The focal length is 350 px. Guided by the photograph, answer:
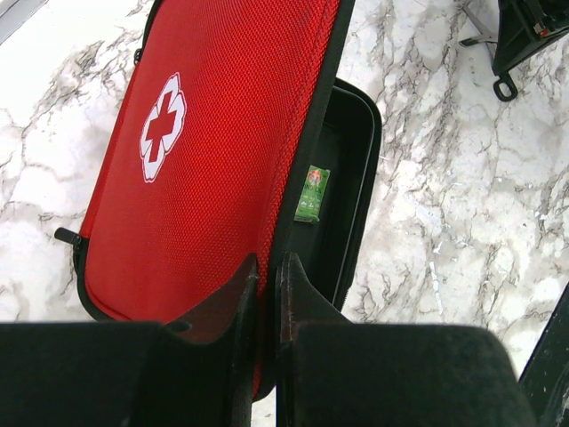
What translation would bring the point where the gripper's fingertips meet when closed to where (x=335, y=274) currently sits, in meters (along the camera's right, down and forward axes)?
(0.051, 0.033, 0.169)

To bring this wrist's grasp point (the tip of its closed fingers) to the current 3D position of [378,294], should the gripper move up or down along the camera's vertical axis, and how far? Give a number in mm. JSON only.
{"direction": "down", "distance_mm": 70}

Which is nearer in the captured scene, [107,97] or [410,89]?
[107,97]

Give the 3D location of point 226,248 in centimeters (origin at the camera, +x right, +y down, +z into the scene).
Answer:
(-2.7, 1.3, 15.2)

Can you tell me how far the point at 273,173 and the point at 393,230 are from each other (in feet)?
1.01

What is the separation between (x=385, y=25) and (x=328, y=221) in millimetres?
282

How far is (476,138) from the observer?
45.2cm

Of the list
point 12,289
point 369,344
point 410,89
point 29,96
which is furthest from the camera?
point 410,89

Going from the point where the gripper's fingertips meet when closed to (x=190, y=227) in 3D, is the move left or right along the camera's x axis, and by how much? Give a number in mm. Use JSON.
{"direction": "left", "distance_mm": 39}

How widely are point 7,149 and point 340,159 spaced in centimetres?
34.6

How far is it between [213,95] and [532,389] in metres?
0.50

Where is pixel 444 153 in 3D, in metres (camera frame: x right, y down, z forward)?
(0.199, -0.082, 0.441)

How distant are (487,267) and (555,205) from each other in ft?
0.45

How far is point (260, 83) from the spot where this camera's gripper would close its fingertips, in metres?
0.08

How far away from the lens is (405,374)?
0.03 metres

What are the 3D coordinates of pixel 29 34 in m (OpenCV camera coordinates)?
(-0.279, -0.199, 0.373)

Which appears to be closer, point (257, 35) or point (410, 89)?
point (257, 35)

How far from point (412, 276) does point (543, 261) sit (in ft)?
0.61

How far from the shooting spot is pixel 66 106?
1.212 ft

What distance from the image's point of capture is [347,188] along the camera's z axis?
0.35m

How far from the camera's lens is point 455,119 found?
17.72 inches

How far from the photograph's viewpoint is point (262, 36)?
0.16 meters

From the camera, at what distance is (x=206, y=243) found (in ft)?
0.52

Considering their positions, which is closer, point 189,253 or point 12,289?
point 189,253

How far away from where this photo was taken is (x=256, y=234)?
144 mm

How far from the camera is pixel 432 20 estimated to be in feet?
1.52

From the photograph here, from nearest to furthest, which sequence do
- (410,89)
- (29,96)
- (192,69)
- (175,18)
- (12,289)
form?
1. (192,69)
2. (175,18)
3. (12,289)
4. (29,96)
5. (410,89)
